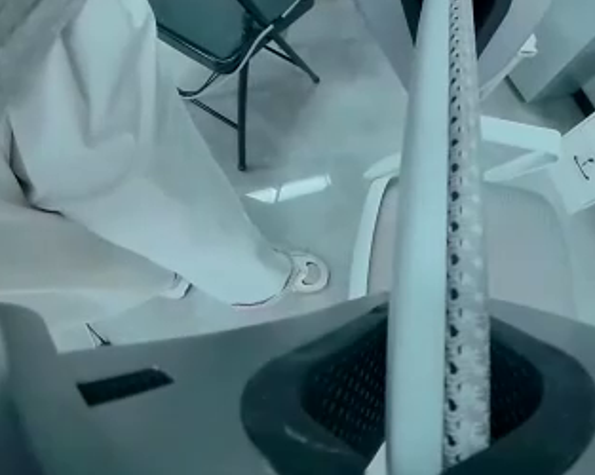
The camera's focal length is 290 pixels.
**Please report the distance between the lens and the spot at pixel (x=557, y=113). Measure in mm. No need to be exact.**
977

**Is the spot at pixel (x=198, y=295) located more distant from the camera compared to the spot at pixel (x=229, y=48)? Write 1 for yes and 0 for no.**
1

**Distance from the spot at pixel (x=198, y=295) to the spot at pixel (x=229, y=48) (mm)? No need to be exact.**
653

**What's the camera depth reading for the spot at pixel (x=354, y=23) (mm)? No need to be exact.**
1095

**Tell me the distance from the viewpoint to the spot at pixel (x=365, y=147). Measure in mm. No need to be exact.**
958

